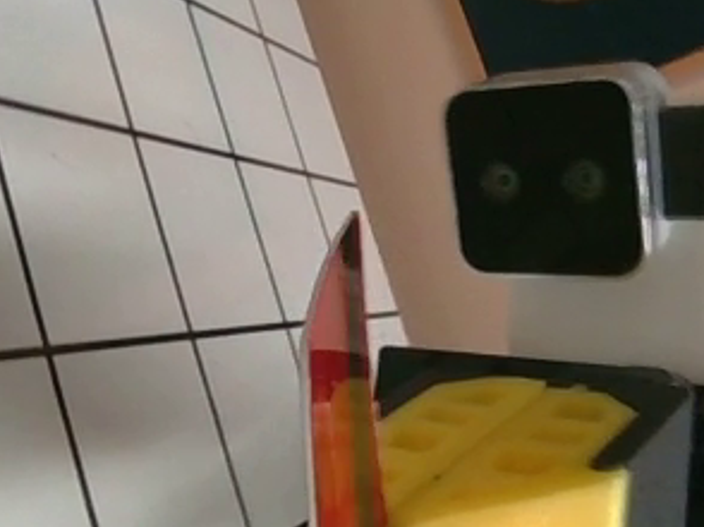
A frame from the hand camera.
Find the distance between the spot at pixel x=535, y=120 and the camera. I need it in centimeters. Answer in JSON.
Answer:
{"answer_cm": 19.6}
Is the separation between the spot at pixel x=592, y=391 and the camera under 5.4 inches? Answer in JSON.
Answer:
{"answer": false}
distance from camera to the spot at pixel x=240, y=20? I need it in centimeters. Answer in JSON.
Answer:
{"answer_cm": 61.4}
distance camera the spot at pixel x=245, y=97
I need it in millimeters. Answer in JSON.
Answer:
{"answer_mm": 574}
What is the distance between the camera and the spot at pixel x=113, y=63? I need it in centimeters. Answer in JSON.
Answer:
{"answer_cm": 44.6}
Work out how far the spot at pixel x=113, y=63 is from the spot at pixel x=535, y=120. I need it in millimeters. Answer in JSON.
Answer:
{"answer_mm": 299}
